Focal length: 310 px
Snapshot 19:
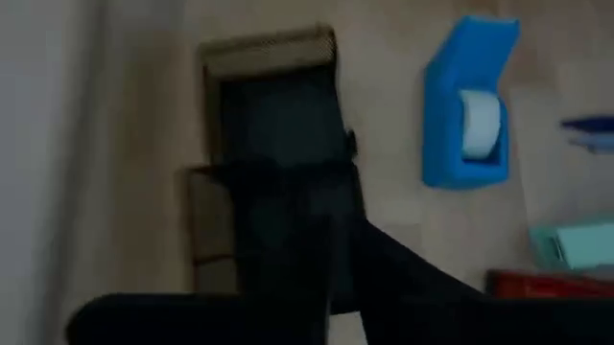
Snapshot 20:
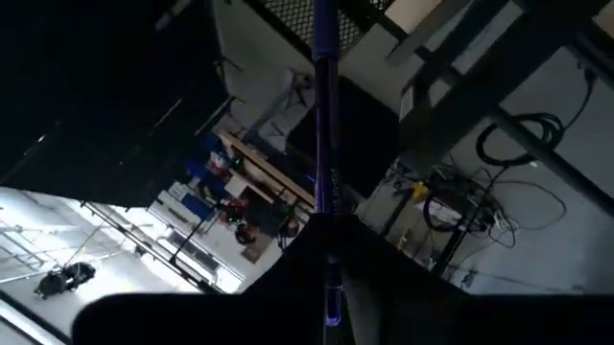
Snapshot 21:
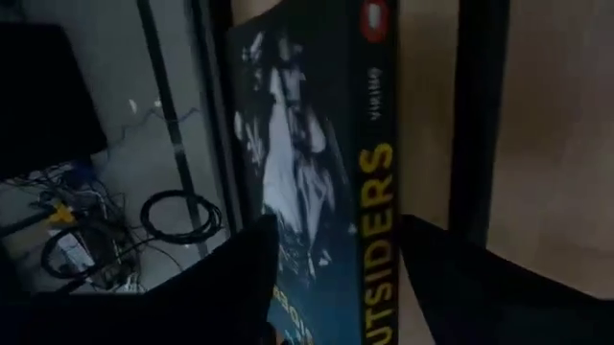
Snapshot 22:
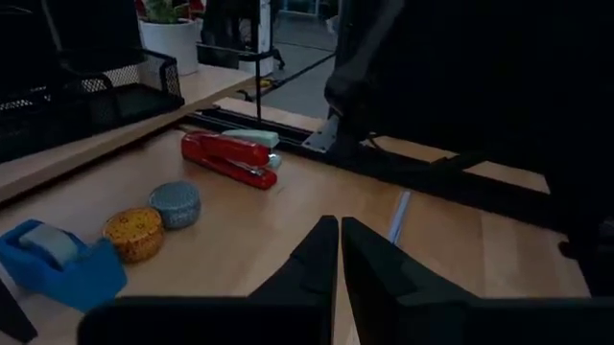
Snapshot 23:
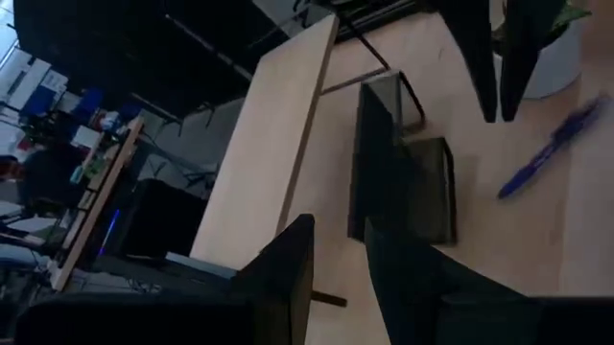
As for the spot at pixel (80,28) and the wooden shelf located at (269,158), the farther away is the spot at pixel (80,28).
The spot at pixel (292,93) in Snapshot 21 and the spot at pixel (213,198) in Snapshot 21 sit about 137 cm from each other.
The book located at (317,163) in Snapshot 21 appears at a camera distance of 9 cm.
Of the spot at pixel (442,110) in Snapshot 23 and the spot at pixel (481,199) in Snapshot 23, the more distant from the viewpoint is the spot at pixel (442,110) in Snapshot 23.
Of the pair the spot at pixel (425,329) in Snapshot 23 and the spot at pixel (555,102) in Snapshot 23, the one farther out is the spot at pixel (555,102) in Snapshot 23.
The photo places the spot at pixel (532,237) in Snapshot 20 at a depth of 210 cm.
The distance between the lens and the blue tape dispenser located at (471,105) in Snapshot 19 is 21 cm.
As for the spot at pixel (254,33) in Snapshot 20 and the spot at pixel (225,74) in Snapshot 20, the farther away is the spot at pixel (225,74) in Snapshot 20.
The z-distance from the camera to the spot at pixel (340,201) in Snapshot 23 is 51 cm.
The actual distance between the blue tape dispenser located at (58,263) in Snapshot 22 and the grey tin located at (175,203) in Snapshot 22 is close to 13 cm.
